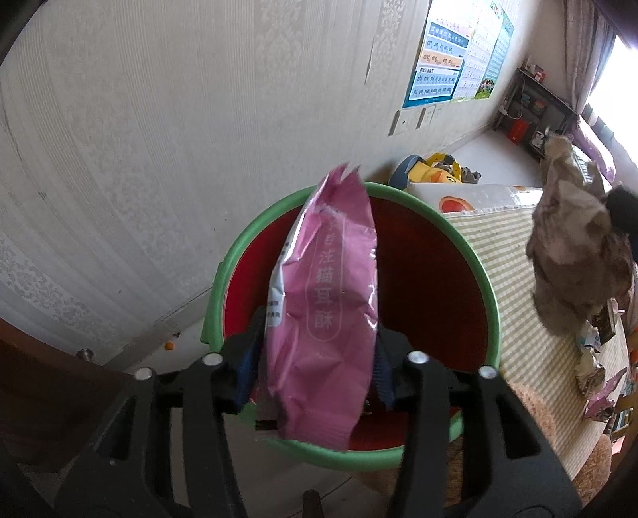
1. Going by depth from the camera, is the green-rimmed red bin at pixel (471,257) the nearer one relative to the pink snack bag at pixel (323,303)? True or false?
False
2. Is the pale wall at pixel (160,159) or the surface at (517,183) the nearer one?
The pale wall at pixel (160,159)
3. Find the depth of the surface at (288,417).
73 mm
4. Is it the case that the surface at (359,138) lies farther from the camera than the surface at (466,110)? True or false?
False
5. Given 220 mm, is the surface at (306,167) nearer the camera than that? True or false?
False
